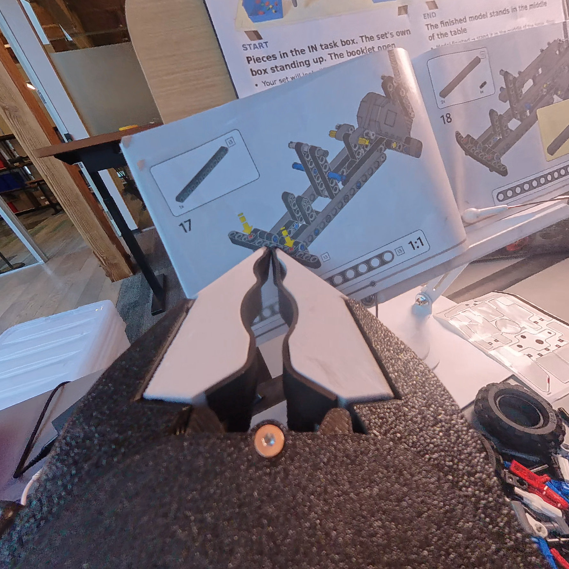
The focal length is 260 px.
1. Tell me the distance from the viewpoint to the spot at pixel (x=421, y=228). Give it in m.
0.161 m
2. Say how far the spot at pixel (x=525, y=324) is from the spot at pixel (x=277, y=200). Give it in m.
0.343 m
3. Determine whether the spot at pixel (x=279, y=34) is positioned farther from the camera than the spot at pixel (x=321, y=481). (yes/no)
Yes
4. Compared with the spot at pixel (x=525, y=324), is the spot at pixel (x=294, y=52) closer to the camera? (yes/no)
Yes
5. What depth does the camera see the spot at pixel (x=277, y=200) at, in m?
0.150 m
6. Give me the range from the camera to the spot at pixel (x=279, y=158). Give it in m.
0.147 m
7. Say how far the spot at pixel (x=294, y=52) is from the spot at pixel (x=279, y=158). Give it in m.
0.067 m
